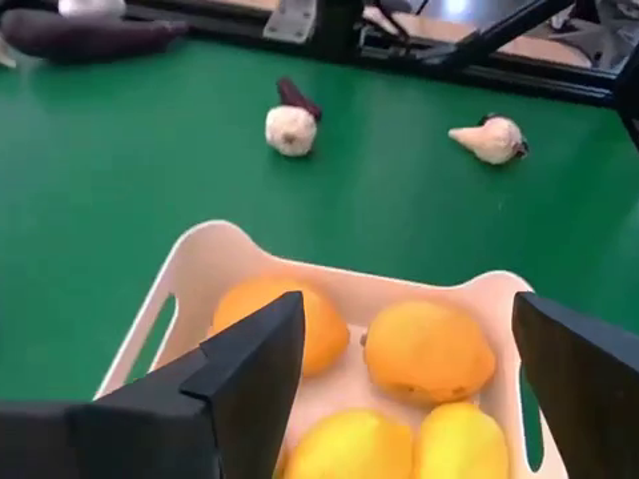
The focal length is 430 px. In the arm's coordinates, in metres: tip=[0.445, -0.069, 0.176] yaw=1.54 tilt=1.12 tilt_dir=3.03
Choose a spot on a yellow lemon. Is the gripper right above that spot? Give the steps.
Yellow lemon: at (354, 446)
Going straight down, the gripper lands at: (352, 464)
Gap right in the picture ≈ 0.001 m
Gap up in the picture ≈ 0.008 m
Picture right, in the arm's axes = (cos(yaw), sin(yaw)) = (cos(1.54), sin(1.54)) = (0.031, 1.000)
Picture up, in the arm's axes = (-sin(yaw), cos(yaw)) = (-1.000, 0.031)
Move = gap right × picture right + gap up × picture up = 0.001 × (0.031, 1.000) + 0.008 × (-1.000, 0.031) = (-0.008, 0.001) m
New position = tip + move = (0.445, -0.069) + (-0.008, 0.001) = (0.437, -0.068) m
Distance to move = √((-0.008)² + 0.001²) = 0.008 m
Lined up (within 0.02 m)? 0.008 < 0.02, so yes
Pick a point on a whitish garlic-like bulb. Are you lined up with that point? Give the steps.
Whitish garlic-like bulb: at (493, 140)
Going straight down, the gripper lands at: (352, 464)
Gap right in the picture ≈ 0.128 m
Gap up in the picture ≈ 0.295 m
Picture right, in the arm's axes = (cos(yaw), sin(yaw)) = (cos(1.54), sin(1.54)) = (0.031, 1.000)
Picture up, in the arm's axes = (-sin(yaw), cos(yaw)) = (-1.000, 0.031)
Move = gap right × picture right + gap up × picture up = 0.128 × (0.031, 1.000) + 0.295 × (-1.000, 0.031) = (-0.291, 0.137) m
New position = tip + move = (0.445, -0.069) + (-0.291, 0.137) = (0.154, 0.068) m
Distance to move = √((-0.291)² + 0.137²) = 0.322 m
Lined up (within 0.02 m)? 0.322 ≥ 0.02, so no
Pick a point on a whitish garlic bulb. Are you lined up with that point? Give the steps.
Whitish garlic bulb: at (292, 125)
Going straight down, the gripper lands at: (352, 464)
Gap right in the picture ≈ -0.060 m
Gap up in the picture ≈ 0.271 m
Picture right, in the arm's axes = (cos(yaw), sin(yaw)) = (cos(1.54), sin(1.54)) = (0.031, 1.000)
Picture up, in the arm's axes = (-sin(yaw), cos(yaw)) = (-1.000, 0.031)
Move = gap right × picture right + gap up × picture up = -0.060 × (0.031, 1.000) + 0.271 × (-1.000, 0.031) = (-0.273, -0.052) m
New position = tip + move = (0.445, -0.069) + (-0.273, -0.052) = (0.172, -0.121) m
Distance to move = √((-0.273)² + (-0.052)²) = 0.278 m
Lined up (within 0.02 m)? 0.278 ≥ 0.02, so no
